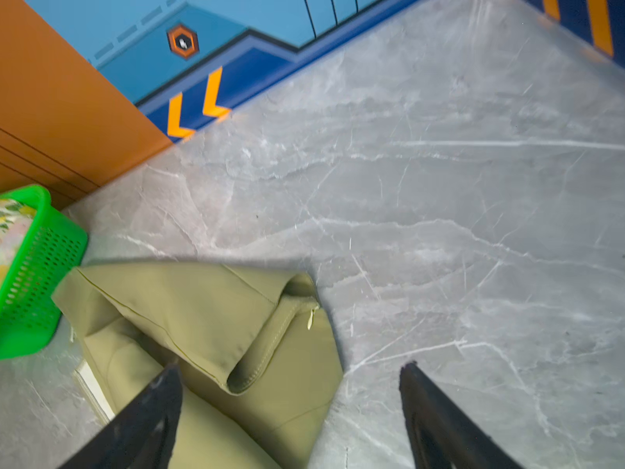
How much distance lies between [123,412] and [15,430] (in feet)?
1.662

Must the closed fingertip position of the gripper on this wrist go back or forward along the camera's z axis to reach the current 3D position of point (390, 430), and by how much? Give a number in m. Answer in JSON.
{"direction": "forward", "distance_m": 0.131}

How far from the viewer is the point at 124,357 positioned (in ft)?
0.869

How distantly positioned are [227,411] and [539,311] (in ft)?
0.930

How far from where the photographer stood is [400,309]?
0.257 m

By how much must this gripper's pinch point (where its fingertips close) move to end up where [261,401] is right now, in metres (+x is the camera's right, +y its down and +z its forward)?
(-0.040, 0.099, 0.153)

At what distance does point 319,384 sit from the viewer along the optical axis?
0.240 metres

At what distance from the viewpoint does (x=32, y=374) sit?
370 millimetres

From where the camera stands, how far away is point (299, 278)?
11.14 inches

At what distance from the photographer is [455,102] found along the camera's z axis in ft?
1.048

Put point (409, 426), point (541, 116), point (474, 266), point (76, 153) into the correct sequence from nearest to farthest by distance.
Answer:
point (409, 426)
point (474, 266)
point (541, 116)
point (76, 153)

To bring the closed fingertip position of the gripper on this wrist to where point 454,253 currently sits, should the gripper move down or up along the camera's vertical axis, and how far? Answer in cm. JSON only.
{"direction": "up", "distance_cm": 3.1}

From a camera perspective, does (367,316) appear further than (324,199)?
No

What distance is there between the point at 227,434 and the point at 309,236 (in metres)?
0.195

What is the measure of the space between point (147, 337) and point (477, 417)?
332 mm

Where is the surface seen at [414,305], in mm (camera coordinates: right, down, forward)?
(93, 61, 254)

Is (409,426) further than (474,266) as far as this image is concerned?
No

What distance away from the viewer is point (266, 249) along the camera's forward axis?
0.324 meters

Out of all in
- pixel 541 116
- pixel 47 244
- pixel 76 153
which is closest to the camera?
pixel 541 116

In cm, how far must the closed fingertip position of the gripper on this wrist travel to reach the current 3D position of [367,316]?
18.1

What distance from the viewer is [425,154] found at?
30.7 cm

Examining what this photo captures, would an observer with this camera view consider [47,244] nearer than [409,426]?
No

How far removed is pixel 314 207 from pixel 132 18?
0.351 meters

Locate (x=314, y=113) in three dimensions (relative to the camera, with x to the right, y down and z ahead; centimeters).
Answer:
(0.1, -16.8, 38.6)

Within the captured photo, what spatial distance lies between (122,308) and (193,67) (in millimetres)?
356

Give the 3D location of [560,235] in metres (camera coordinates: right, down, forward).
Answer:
(0.208, 0.000, 0.242)

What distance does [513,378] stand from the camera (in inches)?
8.54
